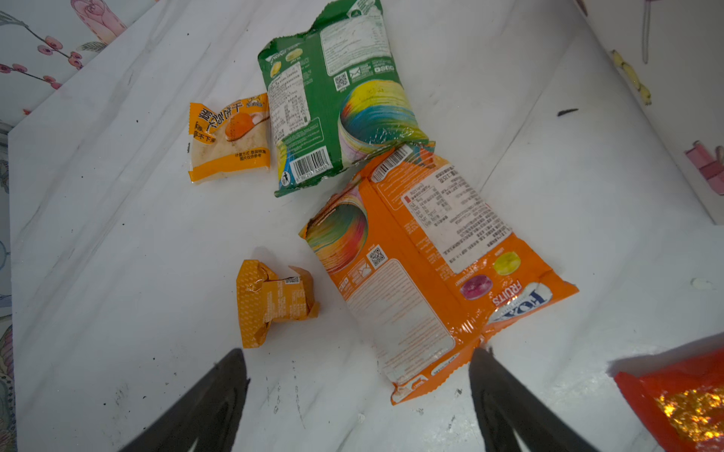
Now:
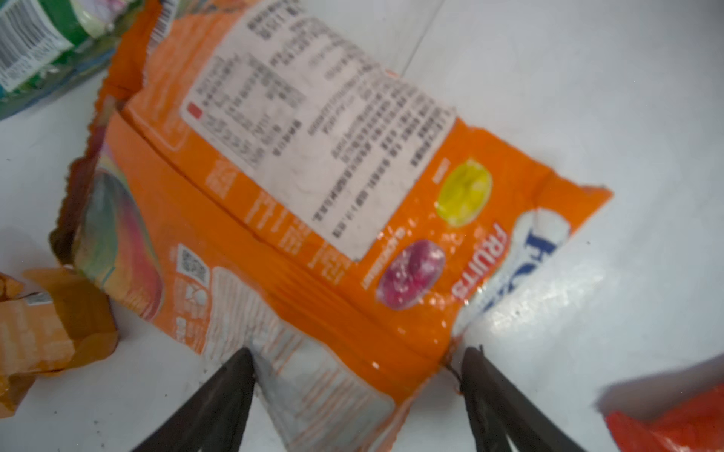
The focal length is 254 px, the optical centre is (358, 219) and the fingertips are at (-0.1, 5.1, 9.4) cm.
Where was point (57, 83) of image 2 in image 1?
[321, 182]
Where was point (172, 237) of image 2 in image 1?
[377, 241]
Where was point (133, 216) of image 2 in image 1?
[362, 226]
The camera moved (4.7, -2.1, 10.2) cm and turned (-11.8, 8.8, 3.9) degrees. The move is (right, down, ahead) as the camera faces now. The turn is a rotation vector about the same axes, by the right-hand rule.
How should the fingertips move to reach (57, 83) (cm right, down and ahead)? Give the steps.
Match in image 1: (321, 182)
Lens distortion: small
Without the rotation = (321, 182) rotated by (11.8, -8.8, -3.9) degrees = (272, 128)
Parallax in x = 272 - 57 = 215 px
Pixels from centre = 272 - 358 = -86 px
Depth = (focal length * move right - pixels from centre * move ahead) / parallax = (254 * 4.7 - (-86) * 10.2) / 215 = (1193.8 - (-877.2)) / 215 = 2071 / 215 = 9.6 cm
Right of the camera ≈ -11.4 cm
Down from the camera ≈ -4.9 cm
Offset = (right, down, depth) - fingertips = (-11.4, -4.9, 9.6) - (-0.1, 5.1, 9.4) = (-11.3, -10.0, 0.2) cm
Would the fingertips close on that exact spot? no
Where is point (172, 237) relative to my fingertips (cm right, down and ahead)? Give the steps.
Match in image 1: (377, 241)
Lens distortion: small
Without the rotation = (377, 241) rotated by (11.8, -8.8, -3.9) degrees = (337, 188)
Parallax in x = 337 - 172 = 165 px
Pixels from centre = 337 - 358 = -21 px
Depth = (focal length * move right - pixels from centre * move ahead) / parallax = (254 * 4.7 - (-21) * 10.2) / 165 = (1193.8 - (-214.2)) / 165 = 1408 / 165 = 8.5 cm
Right of the camera = (x - centre x) * depth / focal length = (172 - 358) * 8.5 / 254 = -6.2 cm
Down from the camera = (y - centre y) * depth / focal length = (237 - 219) * 8.5 / 254 = 0.6 cm
Offset = (right, down, depth) - fingertips = (-6.2, 0.6, 8.5) - (-0.1, 5.1, 9.4) = (-6.1, -4.5, -0.9) cm
Would the fingertips close on that exact spot? no
